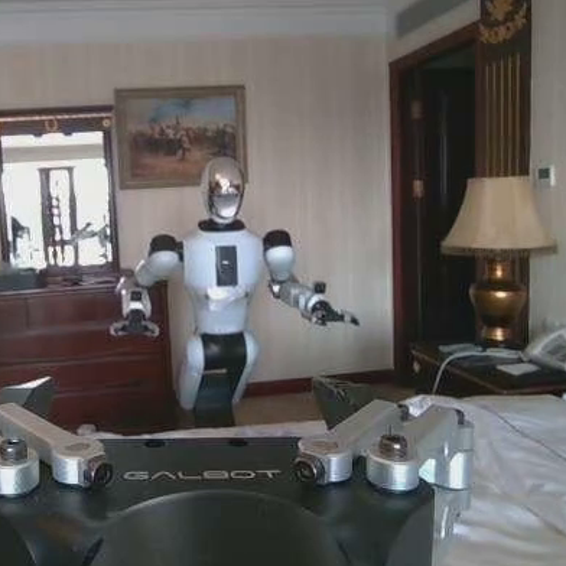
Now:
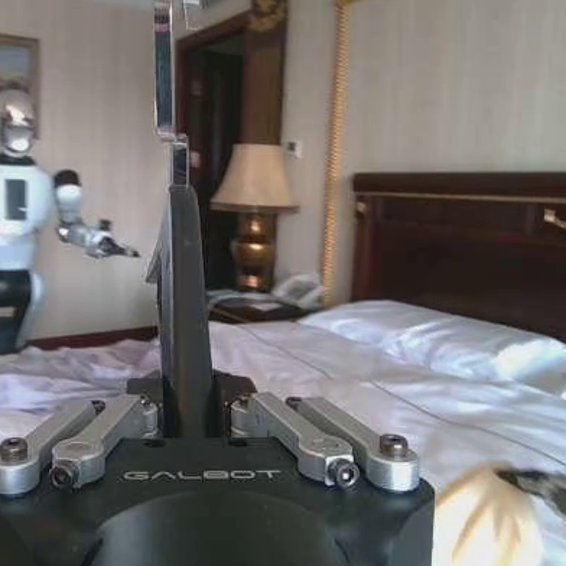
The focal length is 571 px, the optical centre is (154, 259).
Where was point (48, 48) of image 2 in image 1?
[253, 93]
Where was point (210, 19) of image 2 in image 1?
[431, 35]
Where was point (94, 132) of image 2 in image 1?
[304, 170]
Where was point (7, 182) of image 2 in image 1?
[218, 249]
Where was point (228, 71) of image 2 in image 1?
[455, 87]
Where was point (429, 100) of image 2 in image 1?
out of view
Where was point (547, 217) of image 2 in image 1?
out of view
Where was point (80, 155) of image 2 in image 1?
[290, 200]
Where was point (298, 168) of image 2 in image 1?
[554, 199]
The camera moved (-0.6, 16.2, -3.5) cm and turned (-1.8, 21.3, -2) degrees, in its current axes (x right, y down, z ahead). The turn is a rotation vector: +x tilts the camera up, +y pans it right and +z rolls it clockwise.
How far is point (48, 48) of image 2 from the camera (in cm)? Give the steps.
Match in image 1: (253, 93)
Lens distortion: small
With the camera's turn undone = (253, 93) rotated by (1.8, -21.3, 2) degrees = (44, 72)
Shift in y = 72 − 48 = 24 px
Pixels from centre = 72 − 259 = -187 px
Depth = (focal length × move down − pixels from centre × move ahead) ÷ shift = (571 × 16.2 − (-187) × (-3.5)) ÷ 24 = (9250.2 − 654.5) ÷ 24 = 8595.7 ÷ 24 = 358.2 cm
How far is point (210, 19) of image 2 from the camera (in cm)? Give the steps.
Match in image 1: (431, 35)
Lens distortion: small
With the camera's turn undone = (431, 35) rotated by (1.8, -21.3, 2) degrees = (208, 43)
Shift in y = 43 − 19 = 24 px
Pixels from centre = 43 − 259 = -216 px
Depth = (focal length × move down − pixels from centre × move ahead) ÷ shift = (571 × 16.2 − (-216) × (-3.5)) ÷ 24 = (9250.2 − 756) ÷ 24 = 8494.2 ÷ 24 = 353.9 cm
